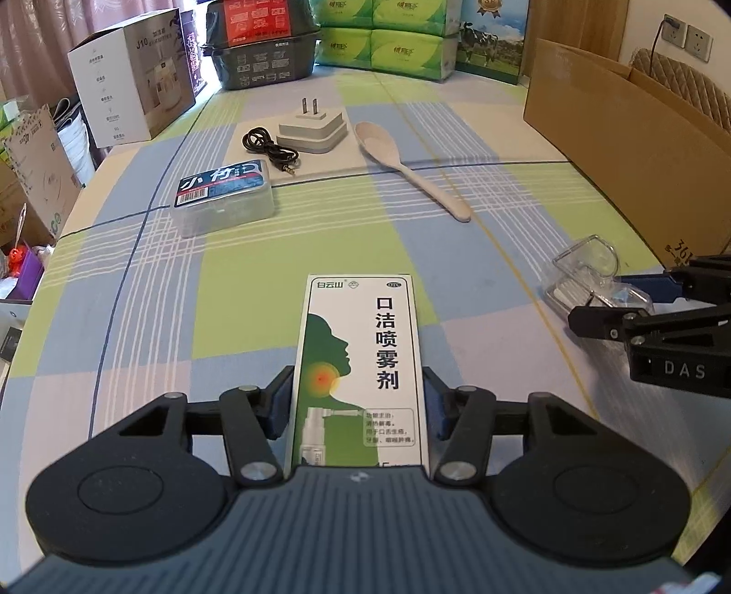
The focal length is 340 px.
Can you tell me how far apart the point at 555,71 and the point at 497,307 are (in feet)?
1.089

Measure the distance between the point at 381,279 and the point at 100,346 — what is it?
0.197m

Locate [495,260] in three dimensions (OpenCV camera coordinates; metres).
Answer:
(0.098, -0.022, 0.230)

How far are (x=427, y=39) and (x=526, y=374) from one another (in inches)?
20.76

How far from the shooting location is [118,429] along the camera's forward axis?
2.60 inches

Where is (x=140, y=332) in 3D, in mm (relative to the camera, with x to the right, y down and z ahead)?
(-146, 28, 194)

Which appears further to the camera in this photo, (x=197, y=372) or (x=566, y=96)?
(x=566, y=96)

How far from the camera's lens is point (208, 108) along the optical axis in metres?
0.446

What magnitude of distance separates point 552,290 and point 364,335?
0.454ft

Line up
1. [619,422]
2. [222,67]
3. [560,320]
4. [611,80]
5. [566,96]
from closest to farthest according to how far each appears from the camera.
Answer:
[619,422]
[560,320]
[611,80]
[566,96]
[222,67]

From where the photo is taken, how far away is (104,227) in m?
0.270

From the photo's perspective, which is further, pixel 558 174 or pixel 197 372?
pixel 558 174

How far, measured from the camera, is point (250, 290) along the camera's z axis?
0.217 metres

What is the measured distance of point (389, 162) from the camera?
1.005ft

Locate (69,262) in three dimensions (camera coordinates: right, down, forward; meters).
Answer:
(-0.280, -0.027, 0.241)

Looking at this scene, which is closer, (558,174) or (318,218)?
(318,218)

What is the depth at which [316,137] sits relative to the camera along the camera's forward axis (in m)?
0.317

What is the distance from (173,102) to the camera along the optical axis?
1.335 ft

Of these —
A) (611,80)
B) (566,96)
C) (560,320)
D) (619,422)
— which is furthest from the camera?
(566,96)

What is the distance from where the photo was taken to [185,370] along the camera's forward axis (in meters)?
0.177

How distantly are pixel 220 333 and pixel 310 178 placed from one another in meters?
0.171

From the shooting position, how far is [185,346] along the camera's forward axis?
0.618 feet

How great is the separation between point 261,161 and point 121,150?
0.298 m
